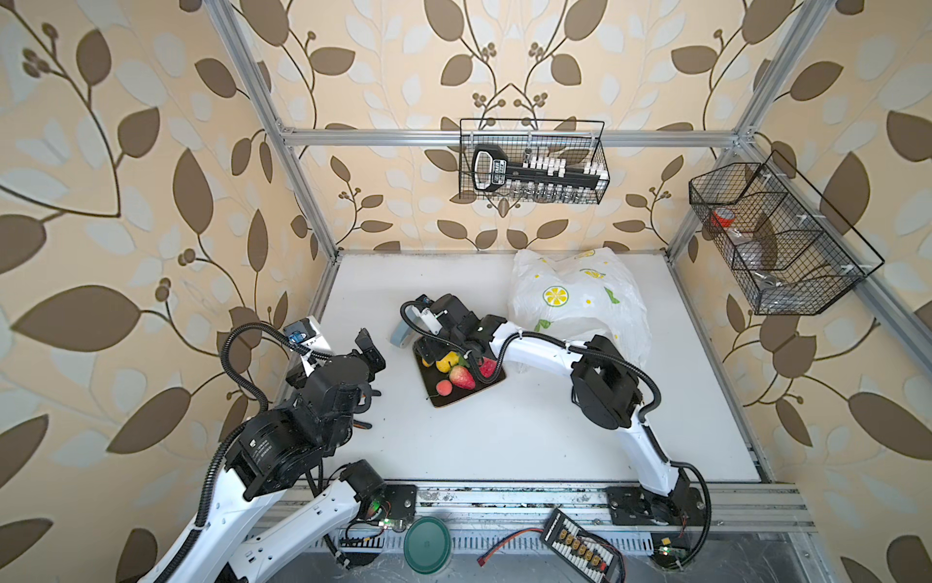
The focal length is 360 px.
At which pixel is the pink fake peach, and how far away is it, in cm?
(444, 387), 88.4 cm
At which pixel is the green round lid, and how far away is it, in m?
(427, 544), 0.625 m
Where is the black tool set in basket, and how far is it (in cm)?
(491, 171), 86.1 cm
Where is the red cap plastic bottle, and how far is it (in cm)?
(746, 248), 71.4 cm
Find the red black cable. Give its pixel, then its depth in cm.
(505, 540), 71.5 cm
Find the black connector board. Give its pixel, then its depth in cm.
(575, 545), 69.4 cm
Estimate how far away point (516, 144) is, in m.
0.93
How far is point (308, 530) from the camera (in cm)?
56.3
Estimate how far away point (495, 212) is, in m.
1.14
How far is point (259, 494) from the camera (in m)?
0.40
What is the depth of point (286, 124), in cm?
92.8
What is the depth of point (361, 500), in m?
0.63
